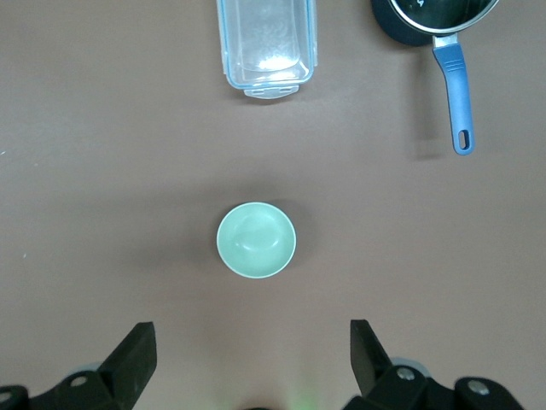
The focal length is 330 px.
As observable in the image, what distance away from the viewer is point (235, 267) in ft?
1.906

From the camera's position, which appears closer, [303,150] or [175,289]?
[303,150]

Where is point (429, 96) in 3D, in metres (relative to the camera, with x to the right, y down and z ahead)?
(0.264, -0.187, 0.561)

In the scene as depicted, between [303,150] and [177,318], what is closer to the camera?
[303,150]

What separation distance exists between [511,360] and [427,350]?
171 millimetres

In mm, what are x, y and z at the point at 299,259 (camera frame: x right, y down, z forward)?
(46, 99, 622)

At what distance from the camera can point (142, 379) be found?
0.134 m

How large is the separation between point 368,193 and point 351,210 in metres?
0.044

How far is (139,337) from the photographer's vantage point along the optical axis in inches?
5.22

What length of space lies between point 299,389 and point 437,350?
28.9 centimetres

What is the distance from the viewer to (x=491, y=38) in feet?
1.774

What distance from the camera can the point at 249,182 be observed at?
594mm

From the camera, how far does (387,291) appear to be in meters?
0.631

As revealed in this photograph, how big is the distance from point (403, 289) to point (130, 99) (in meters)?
0.607

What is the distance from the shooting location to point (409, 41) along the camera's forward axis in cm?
52.8

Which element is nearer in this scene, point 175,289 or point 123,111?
point 123,111

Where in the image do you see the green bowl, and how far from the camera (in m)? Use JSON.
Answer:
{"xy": [256, 240], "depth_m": 0.606}

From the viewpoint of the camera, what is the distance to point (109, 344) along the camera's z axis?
0.659m
